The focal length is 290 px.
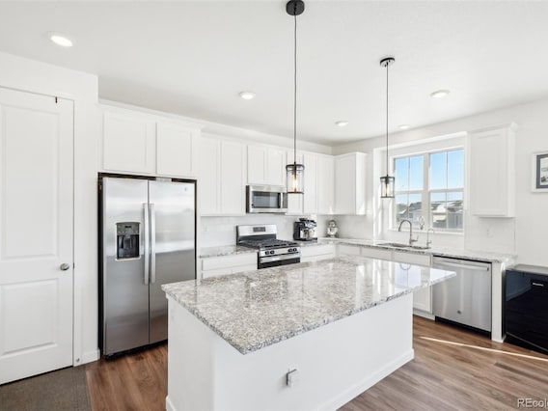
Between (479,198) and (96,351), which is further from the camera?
(479,198)

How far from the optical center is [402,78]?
2.74 m

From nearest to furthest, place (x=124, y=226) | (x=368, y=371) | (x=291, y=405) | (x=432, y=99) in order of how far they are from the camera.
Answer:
1. (x=291, y=405)
2. (x=368, y=371)
3. (x=124, y=226)
4. (x=432, y=99)

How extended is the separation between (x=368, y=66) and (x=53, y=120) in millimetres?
2746

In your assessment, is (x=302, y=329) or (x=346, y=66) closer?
(x=302, y=329)

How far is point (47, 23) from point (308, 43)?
1787mm

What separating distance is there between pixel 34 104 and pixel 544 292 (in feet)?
16.3

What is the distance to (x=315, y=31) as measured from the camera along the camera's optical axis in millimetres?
2015

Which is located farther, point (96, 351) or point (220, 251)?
point (220, 251)

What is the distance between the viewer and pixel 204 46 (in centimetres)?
222

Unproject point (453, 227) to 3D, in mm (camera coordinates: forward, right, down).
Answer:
(4203, 2571, 310)

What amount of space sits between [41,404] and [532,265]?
4816 mm

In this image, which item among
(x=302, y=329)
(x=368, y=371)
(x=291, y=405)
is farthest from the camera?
(x=368, y=371)

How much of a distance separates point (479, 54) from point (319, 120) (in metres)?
1.98

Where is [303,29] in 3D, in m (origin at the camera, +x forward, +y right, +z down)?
(2.00, 0.20, -1.20)

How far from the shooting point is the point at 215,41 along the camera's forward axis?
7.05ft

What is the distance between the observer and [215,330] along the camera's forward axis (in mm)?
1288

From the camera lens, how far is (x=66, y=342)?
255cm

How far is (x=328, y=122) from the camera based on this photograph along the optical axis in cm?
411

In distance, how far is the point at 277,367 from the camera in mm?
1720

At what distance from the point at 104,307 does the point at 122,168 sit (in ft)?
4.31

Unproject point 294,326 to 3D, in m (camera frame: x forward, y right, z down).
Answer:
(1.31, 0.09, 0.54)

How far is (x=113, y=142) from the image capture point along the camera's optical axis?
2.80 meters
